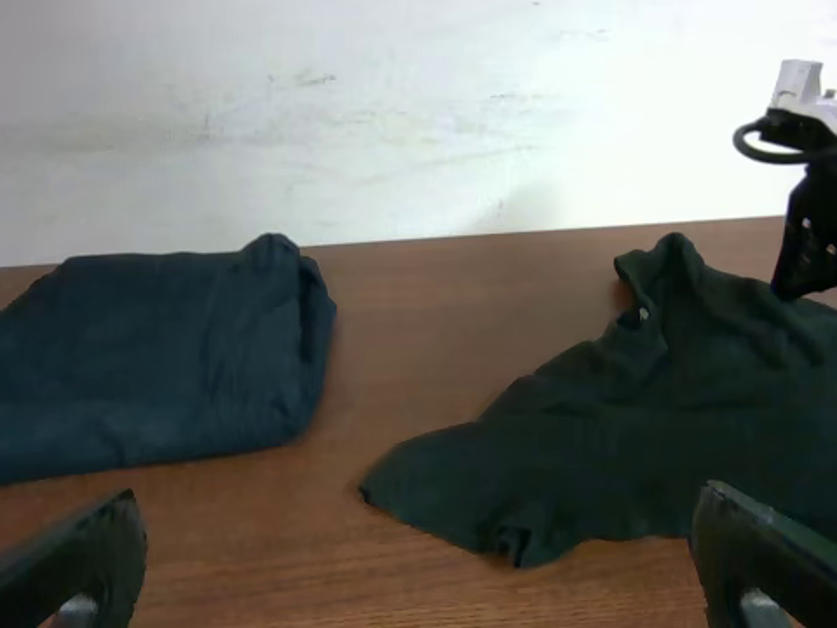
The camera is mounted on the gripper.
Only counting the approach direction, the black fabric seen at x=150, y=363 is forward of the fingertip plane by 25 centimeters.
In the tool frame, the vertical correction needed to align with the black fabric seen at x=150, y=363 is 12 centimeters down.
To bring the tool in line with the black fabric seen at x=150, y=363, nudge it left.
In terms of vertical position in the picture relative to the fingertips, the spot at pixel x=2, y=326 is further up.
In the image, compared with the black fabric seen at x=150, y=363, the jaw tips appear lower.
